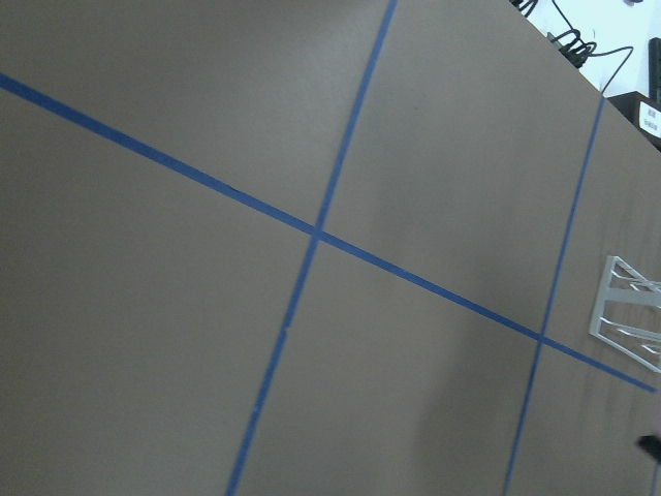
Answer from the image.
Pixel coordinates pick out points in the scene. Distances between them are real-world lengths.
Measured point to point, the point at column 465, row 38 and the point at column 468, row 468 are 54.6 centimeters apart.
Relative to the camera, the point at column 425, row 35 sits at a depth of 56.8 centimeters.
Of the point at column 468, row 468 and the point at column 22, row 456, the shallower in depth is the point at column 22, row 456.
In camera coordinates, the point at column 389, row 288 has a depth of 55.0 centimeters.
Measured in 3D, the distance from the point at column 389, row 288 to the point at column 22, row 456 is 37.4 centimeters.
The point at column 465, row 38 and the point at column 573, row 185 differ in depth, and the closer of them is the point at column 465, row 38.
